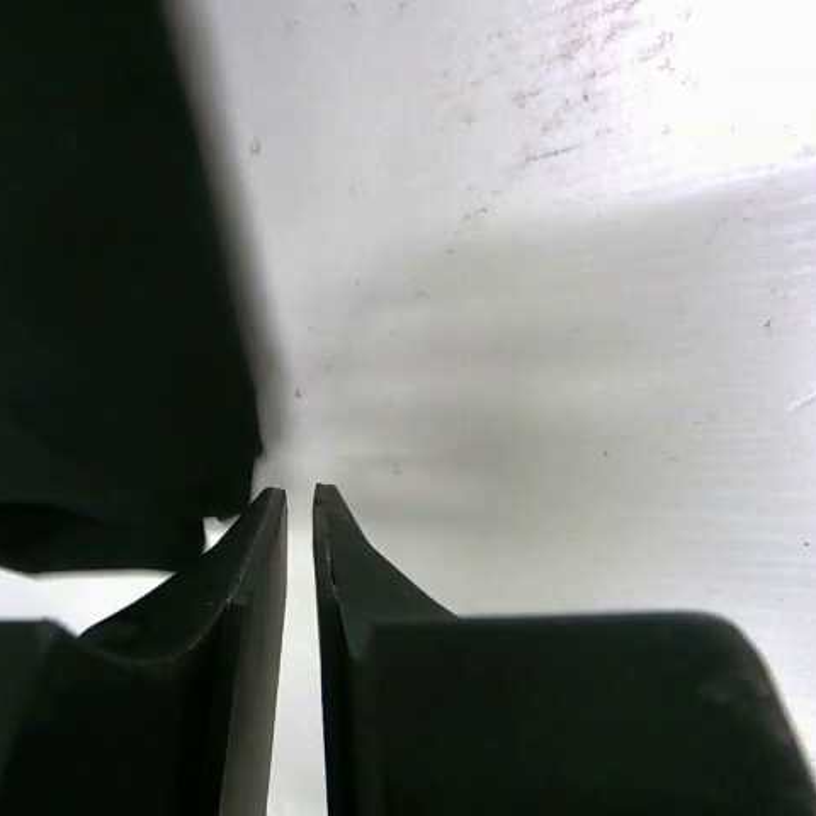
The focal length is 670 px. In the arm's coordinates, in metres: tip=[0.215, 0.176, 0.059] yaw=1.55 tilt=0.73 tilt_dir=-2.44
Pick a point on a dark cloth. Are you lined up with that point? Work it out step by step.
Dark cloth: pixel (17, 383)
Spot straight below the gripper: (375, 444)
Offset right in the picture ≈ -0.104 m
Offset up in the picture ≈ 0.010 m
Picture right, in the arm's axes = (cos(yaw), sin(yaw)) = (cos(1.55), sin(1.55)) = (0.021, 1.000)
Picture up, in the arm's axes = (-sin(yaw), cos(yaw)) = (-1.000, 0.021)
Move = offset right * picture right + offset up * picture up = -0.104 * (0.021, 1.000) + 0.010 * (-1.000, 0.021) = (-0.012, -0.104) m
New position = tip + move = (0.215, 0.176) + (-0.012, -0.104) = (0.203, 0.072) m
Distance to move = sqrt((-0.012)^2 + (-0.104)^2) = 0.105 m
Lined up (within 0.02 m)? 0.105 >= 0.02, so no
